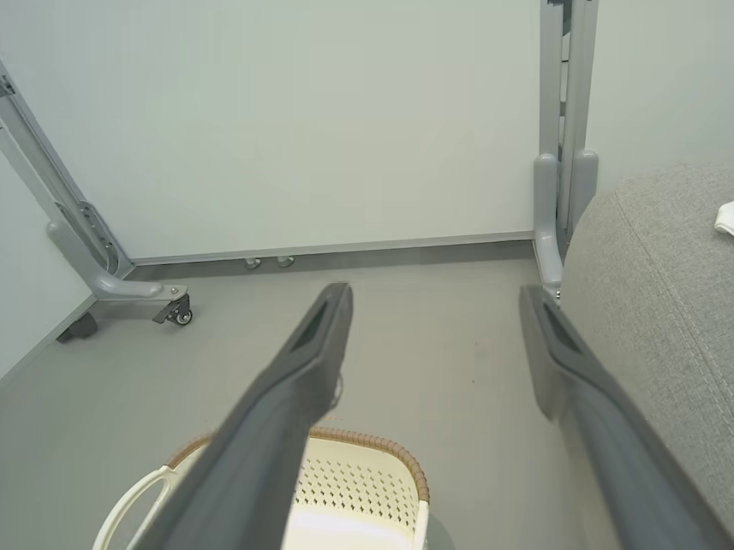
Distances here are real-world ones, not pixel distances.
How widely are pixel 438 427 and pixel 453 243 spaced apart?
0.378 m

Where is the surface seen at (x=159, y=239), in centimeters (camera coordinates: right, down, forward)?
(-46.0, -8.1, 99.2)

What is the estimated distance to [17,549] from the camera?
621 mm

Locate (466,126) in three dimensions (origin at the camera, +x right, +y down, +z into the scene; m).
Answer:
(0.168, -0.254, 0.691)

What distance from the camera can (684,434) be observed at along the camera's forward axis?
0.220m

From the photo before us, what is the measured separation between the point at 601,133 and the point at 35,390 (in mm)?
1154

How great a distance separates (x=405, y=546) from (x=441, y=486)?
0.082m

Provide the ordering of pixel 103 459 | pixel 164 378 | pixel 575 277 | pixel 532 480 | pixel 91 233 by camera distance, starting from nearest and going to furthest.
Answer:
pixel 575 277 → pixel 532 480 → pixel 103 459 → pixel 164 378 → pixel 91 233

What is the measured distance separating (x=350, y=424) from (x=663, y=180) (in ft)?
1.692

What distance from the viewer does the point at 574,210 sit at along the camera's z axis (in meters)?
0.715

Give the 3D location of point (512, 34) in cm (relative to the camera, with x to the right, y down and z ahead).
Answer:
(21.7, -36.1, 59.3)

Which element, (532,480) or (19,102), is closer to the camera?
(532,480)

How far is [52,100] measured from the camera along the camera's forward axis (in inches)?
32.51

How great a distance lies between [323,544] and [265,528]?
1.739 ft

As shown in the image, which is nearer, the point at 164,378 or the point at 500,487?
the point at 500,487

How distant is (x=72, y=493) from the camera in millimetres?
673

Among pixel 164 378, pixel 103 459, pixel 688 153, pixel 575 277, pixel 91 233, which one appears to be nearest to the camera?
pixel 575 277

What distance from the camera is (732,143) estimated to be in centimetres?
59.7

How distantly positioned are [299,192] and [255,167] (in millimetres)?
92

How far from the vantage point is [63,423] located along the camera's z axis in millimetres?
794

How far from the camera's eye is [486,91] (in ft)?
2.132

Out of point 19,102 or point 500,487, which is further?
point 19,102

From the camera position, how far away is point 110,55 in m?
0.748
